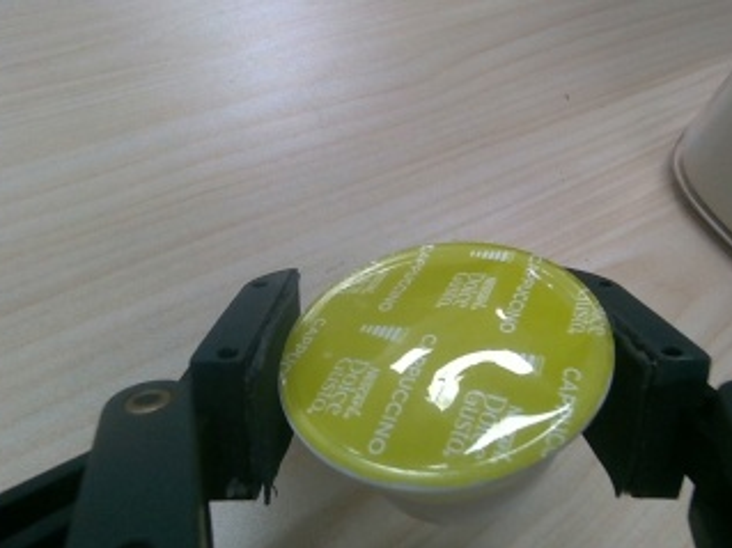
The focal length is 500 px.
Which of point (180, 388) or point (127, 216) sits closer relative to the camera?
point (180, 388)

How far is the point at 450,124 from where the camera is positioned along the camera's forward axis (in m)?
0.192

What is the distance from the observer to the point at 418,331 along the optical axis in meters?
0.079

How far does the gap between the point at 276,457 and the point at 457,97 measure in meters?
0.166

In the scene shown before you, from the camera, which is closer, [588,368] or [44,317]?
[588,368]

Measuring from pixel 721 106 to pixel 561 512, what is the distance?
14.4 centimetres

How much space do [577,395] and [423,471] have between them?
0.023 m

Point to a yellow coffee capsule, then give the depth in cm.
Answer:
(448, 358), 7.4 cm

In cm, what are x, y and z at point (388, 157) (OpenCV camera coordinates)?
(0.8, -4.2, 18.0)

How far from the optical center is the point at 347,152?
0.586ft

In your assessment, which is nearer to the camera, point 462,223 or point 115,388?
point 115,388

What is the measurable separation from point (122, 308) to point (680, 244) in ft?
0.606

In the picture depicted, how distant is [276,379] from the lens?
0.264 feet

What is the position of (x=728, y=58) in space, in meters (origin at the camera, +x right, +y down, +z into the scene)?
(0.176, -0.105, 0.235)

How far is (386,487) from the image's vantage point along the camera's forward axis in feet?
0.211

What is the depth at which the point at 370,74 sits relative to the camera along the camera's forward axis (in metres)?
0.201

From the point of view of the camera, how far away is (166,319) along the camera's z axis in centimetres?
13.9

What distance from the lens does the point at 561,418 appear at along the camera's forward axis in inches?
2.57
